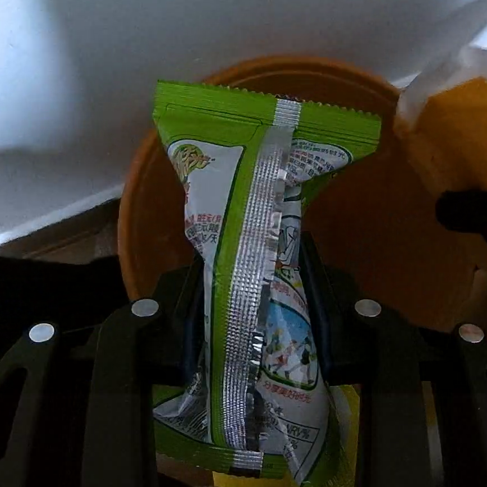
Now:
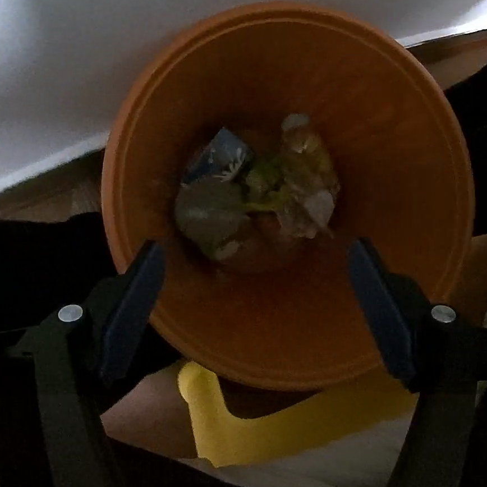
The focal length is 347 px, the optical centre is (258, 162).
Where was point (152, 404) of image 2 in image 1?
hidden
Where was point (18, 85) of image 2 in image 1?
[50, 133]
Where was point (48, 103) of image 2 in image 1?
[77, 149]
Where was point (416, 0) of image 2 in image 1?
[415, 39]
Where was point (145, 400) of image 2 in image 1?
hidden
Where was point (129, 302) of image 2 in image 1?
on the gripper
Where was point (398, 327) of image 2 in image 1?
on the gripper
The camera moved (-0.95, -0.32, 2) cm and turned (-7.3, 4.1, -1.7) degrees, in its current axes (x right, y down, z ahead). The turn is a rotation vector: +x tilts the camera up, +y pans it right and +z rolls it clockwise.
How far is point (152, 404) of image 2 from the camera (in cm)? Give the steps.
Same point in image 1: hidden, so can't triangulate
Estimated depth ≈ 35.5 cm
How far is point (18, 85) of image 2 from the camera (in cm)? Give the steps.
Same point in image 1: (50, 133)
Lens distortion: too large to triangulate
Estimated depth ≈ 15.7 cm
